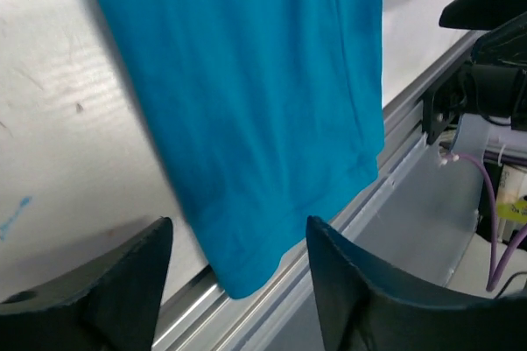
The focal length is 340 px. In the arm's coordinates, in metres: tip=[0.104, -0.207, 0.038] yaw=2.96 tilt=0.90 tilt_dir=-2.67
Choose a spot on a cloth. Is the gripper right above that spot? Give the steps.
Cloth: at (249, 47)
Where the gripper would land: (202, 199)
Gap right in the image: about 0.031 m
Gap up in the image: about 0.069 m
Image right, in the arm's axes = (cos(yaw), sin(yaw)) = (cos(2.96), sin(2.96)) = (-0.984, 0.181)
Image up, in the arm's axes = (-sin(yaw), cos(yaw)) = (-0.181, -0.984)
Move = gap right * image right + gap up * image up = 0.031 * (-0.984, 0.181) + 0.069 * (-0.181, -0.984) = (-0.043, -0.062) m
Goal = tip + move = (0.104, -0.207) + (-0.043, -0.062) = (0.061, -0.269) m
Length of the move = sqrt((-0.043)^2 + (-0.062)^2) = 0.075 m
Lined up (within 0.02 m)? 0.075 >= 0.02, so no
